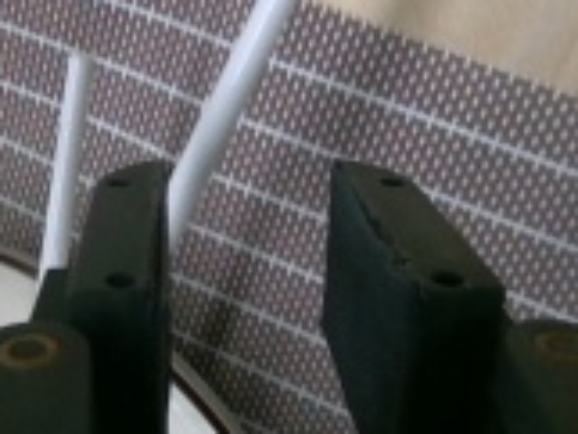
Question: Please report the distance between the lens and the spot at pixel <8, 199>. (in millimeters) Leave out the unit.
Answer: 172

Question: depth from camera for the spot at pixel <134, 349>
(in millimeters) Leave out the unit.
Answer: 75

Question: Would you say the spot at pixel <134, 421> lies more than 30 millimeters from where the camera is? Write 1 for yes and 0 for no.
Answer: 1

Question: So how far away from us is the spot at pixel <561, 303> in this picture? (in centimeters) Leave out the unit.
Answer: 15.1

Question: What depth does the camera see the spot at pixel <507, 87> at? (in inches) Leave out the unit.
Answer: 5.6

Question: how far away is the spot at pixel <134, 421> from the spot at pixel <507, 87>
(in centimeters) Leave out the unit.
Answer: 9.6

